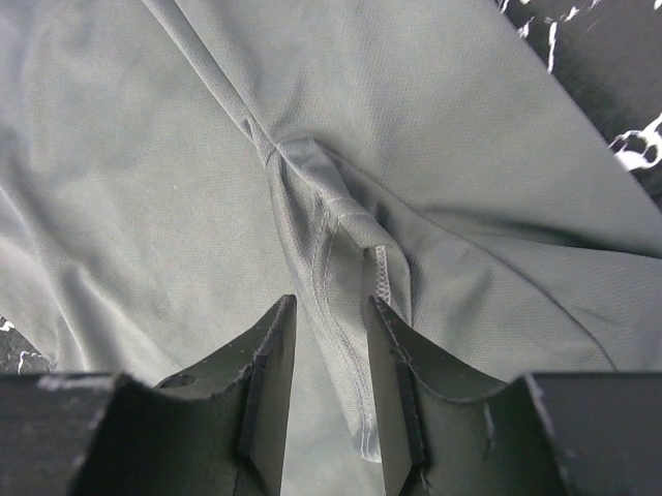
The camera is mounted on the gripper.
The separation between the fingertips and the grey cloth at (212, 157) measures 10 cm.
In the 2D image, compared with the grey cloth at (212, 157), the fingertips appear lower.
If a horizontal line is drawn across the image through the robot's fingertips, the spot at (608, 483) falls below it.
